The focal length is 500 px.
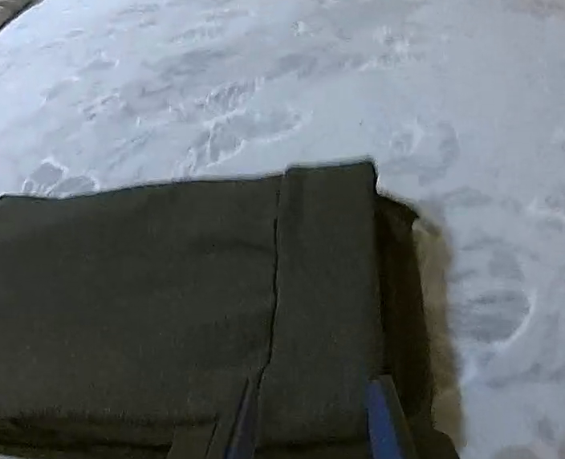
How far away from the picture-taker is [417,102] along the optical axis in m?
0.417

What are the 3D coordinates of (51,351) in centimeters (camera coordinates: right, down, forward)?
(-12.4, 6.3, 23.8)

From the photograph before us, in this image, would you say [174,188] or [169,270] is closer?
[169,270]

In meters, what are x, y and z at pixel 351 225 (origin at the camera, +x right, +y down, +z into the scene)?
(0.035, -0.002, 0.249)

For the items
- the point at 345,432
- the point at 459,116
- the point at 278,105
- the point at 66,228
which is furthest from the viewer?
the point at 278,105

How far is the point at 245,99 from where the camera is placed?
18.52 inches

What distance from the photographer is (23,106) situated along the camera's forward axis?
604 mm

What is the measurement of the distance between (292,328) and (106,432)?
0.320ft

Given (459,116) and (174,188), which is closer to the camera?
(174,188)

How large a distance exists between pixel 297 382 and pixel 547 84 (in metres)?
0.392

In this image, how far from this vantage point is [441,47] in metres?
0.498

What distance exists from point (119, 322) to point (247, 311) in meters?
0.071

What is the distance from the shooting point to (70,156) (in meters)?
0.460

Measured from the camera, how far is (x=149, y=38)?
0.680 metres

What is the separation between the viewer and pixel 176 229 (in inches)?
11.08

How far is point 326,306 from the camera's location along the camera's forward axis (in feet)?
0.711

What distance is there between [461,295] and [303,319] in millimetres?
101

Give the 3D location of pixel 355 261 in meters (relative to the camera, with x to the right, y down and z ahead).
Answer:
(0.034, 0.015, 0.232)

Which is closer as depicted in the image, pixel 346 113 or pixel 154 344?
pixel 154 344

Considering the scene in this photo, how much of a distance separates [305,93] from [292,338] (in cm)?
30.5

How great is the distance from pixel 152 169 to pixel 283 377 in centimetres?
26.4

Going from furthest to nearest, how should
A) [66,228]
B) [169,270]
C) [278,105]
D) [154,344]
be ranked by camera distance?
[278,105], [66,228], [169,270], [154,344]

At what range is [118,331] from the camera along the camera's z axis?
0.240 metres
